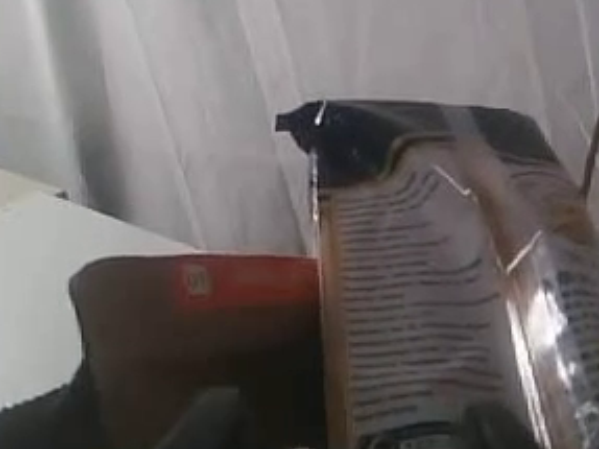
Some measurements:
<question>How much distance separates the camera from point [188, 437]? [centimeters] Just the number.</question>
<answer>10</answer>
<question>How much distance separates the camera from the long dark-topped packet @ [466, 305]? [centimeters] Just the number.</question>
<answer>26</answer>
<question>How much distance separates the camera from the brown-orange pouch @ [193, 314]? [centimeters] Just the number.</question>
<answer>26</answer>
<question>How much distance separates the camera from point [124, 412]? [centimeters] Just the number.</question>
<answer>24</answer>
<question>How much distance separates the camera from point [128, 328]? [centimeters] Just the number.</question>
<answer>25</answer>
